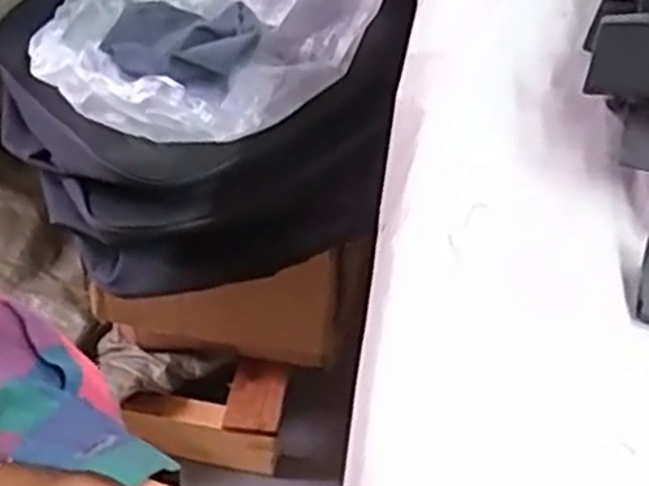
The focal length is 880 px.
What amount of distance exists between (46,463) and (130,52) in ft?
2.640

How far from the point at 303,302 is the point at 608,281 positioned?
678mm

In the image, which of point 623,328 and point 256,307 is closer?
point 623,328

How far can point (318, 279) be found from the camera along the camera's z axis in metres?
1.050

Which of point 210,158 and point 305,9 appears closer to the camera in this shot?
point 210,158

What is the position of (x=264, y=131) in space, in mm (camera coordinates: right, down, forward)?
(-61, -111, 879)

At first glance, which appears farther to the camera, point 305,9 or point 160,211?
point 305,9

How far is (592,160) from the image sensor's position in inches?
19.19

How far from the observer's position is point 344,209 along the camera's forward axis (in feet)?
3.077

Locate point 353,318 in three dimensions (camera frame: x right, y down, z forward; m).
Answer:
(0.032, 0.089, 1.072)

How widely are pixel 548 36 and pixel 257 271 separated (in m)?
0.407

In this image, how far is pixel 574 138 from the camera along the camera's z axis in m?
0.503

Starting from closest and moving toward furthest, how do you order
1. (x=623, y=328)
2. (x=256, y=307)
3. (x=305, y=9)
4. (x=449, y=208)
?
1. (x=623, y=328)
2. (x=449, y=208)
3. (x=305, y=9)
4. (x=256, y=307)

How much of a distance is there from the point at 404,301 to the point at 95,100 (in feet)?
1.772

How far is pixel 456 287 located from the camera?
43.4cm

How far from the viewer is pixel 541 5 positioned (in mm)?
604

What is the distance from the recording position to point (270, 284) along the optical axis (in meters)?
1.086

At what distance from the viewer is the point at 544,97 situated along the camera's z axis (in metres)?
0.527

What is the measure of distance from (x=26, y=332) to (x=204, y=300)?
847 mm

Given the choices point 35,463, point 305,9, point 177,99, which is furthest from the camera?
point 305,9

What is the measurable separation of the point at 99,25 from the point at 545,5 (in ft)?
1.847

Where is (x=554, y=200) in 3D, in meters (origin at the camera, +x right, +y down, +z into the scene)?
(0.113, -0.022, 0.464)

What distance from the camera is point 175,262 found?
0.891 m
